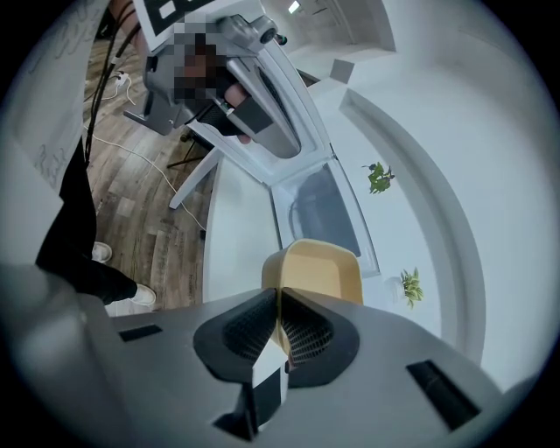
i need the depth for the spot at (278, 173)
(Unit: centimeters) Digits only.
40.1
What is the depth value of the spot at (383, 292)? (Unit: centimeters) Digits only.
21.0
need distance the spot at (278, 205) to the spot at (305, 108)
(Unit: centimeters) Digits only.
28.5
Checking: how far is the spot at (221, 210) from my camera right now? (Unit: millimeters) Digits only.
265
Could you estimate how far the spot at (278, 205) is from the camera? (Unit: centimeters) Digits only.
43.3
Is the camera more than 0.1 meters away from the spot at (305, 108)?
yep
